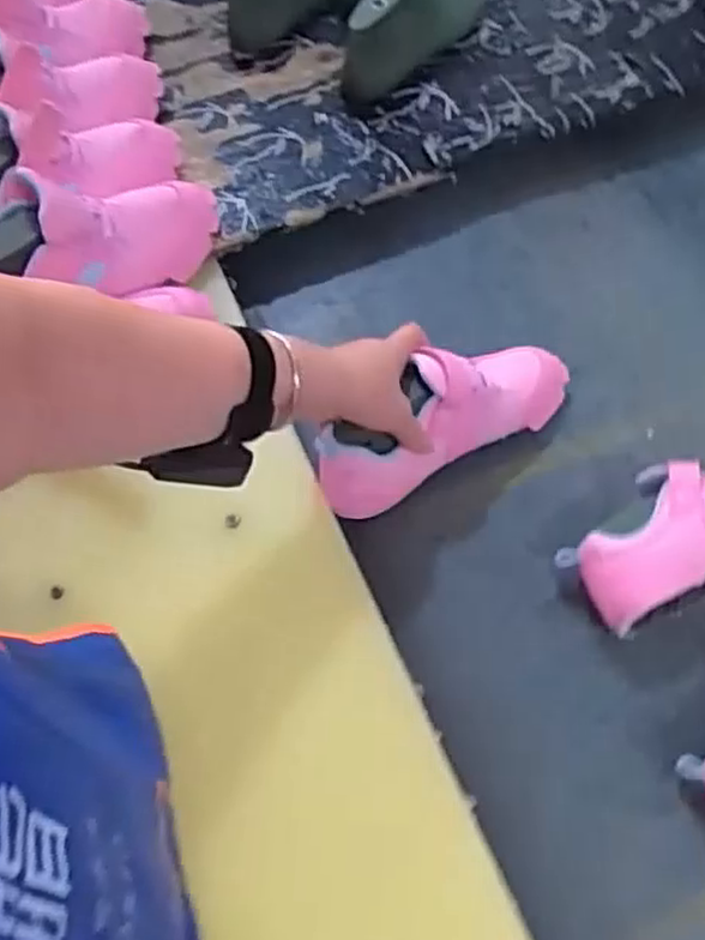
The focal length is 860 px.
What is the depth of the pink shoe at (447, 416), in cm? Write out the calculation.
Opposite edges: (319, 484), (558, 357)
Real size parallel to the image plane: about 22.5 cm
Size in pixels = sqrt((558 - 319)^2 + (484 - 357)^2) = 271 px
Depth = focal length * real size / size in pixels = 860 * 22.5 / 271 = 71.4 cm
